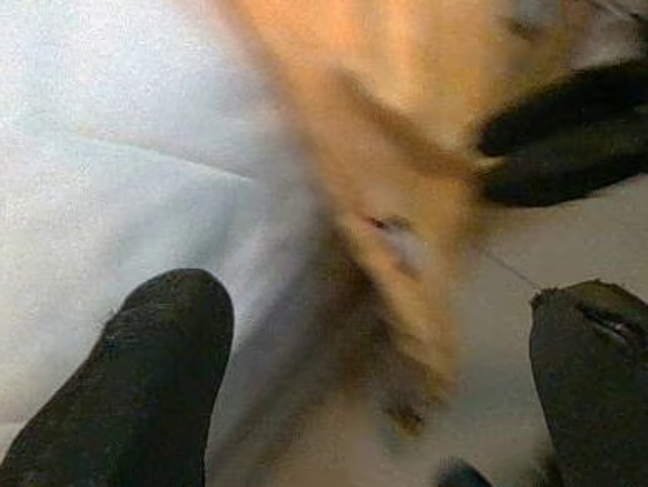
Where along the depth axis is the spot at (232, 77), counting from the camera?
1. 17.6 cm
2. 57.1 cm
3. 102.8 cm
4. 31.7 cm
4. 31.7 cm
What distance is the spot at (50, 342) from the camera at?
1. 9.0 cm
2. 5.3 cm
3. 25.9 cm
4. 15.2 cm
3. 25.9 cm
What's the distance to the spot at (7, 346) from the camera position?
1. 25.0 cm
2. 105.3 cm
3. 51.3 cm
1. 25.0 cm
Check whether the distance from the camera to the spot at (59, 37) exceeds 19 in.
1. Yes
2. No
2. No
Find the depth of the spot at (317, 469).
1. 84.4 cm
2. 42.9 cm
1. 84.4 cm
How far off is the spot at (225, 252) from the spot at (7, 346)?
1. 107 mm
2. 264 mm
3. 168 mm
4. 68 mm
1. 107 mm
